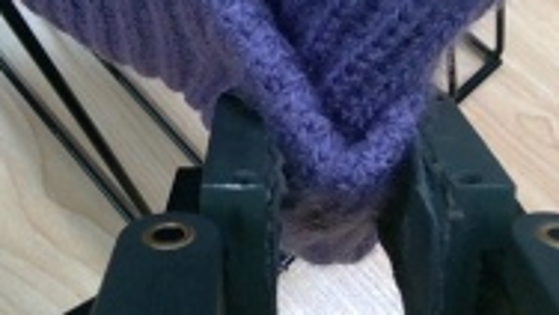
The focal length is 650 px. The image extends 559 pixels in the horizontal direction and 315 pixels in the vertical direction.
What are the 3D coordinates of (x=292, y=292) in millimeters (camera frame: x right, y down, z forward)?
(5, 48, 236)

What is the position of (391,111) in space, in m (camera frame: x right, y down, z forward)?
(0.013, -0.006, 0.077)

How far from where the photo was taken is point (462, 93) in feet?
0.867

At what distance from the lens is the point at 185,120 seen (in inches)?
9.91

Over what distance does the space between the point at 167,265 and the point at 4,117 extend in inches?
8.34

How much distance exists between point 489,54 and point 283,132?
0.218 metres

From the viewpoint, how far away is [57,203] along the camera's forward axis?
0.782 ft

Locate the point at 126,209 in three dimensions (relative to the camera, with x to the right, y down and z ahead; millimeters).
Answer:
(-56, 19, 239)

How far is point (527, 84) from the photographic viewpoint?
0.270 meters

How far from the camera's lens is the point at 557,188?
0.842 feet

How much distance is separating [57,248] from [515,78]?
19.4 centimetres

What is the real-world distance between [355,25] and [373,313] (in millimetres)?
182

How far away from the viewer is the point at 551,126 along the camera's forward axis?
26.5 centimetres

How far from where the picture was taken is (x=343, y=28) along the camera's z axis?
71 mm

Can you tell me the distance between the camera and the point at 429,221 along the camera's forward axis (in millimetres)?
72

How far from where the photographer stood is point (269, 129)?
7.8 cm

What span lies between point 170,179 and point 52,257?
50 millimetres
